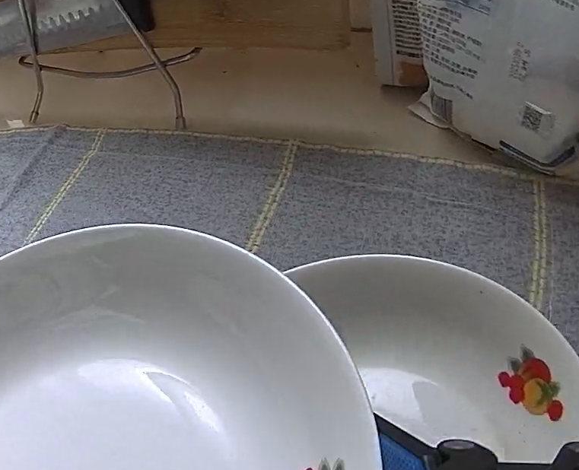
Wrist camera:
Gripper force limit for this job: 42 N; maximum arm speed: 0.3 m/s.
which of the plate at <116, 348> and the surface at <189, 212> does the camera see from farther away
Answer in a sentence.
The surface at <189, 212> is further away.
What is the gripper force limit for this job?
The gripper force limit is 42 N.
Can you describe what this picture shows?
Two white dishes, at least one with a fruit design, sit on a grey cloth with yellow stitching, with a metal wire stand and a printed package behind them.
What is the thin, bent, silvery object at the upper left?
It looks like the legs of a metal wire stand or rack.
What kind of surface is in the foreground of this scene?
A tabletop with a fabric covering
